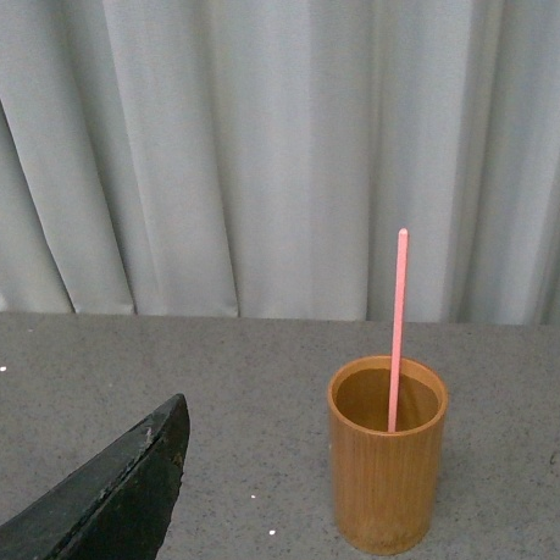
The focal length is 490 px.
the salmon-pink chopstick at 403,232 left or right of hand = Right.
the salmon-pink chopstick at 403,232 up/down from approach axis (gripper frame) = Down: 0.067 m.
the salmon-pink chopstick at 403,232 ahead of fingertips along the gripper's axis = 0.260 m.
